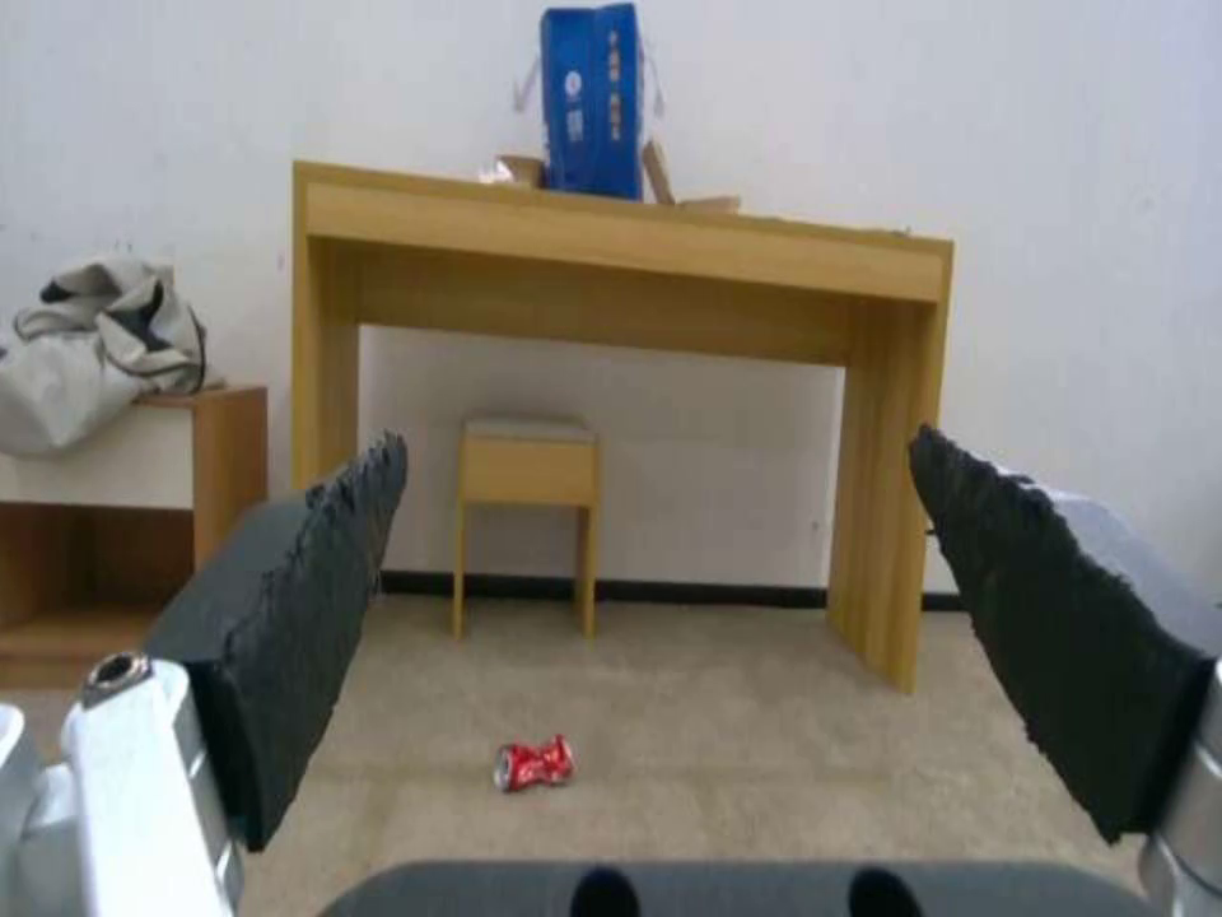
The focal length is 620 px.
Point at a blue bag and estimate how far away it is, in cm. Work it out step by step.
Location: (592, 102)
Edge pixels: (541, 102), (642, 101)
Size in pixels = sqrt((642 - 541)^2 + (102 - 101)^2) = 101 px
Real size ≈ 21.5 cm
Depth = focal length * real size / size in pixels = 620 * 21.5 / 101 = 132.0 cm
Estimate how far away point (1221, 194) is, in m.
1.892
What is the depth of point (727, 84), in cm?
169.4
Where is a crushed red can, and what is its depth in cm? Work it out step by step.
Location: (535, 763)
Edge pixels: (495, 771), (571, 757)
Size in pixels = sqrt((571 - 495)^2 + (771 - 757)^2) = 77 px
Real size ≈ 12.7 cm
Depth = focal length * real size / size in pixels = 620 * 12.7 / 77 = 102.3 cm
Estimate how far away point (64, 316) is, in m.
1.162
